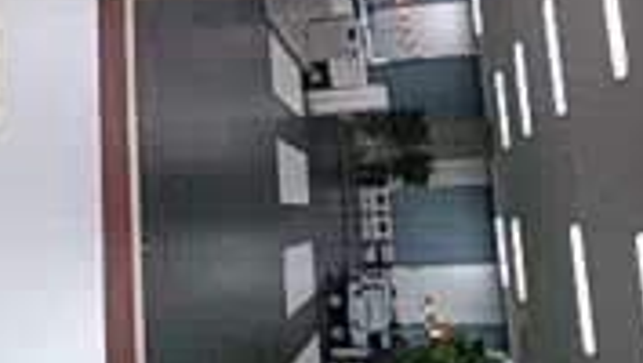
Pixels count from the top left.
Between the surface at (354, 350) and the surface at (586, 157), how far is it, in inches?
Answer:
134.7 inches
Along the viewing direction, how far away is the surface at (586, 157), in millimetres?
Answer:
7820 millimetres
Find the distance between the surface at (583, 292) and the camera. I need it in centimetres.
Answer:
843.0 centimetres
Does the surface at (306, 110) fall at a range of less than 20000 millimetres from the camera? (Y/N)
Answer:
Y
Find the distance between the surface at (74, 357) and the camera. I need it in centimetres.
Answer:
53.6 centimetres
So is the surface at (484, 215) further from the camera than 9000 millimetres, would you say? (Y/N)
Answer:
Y
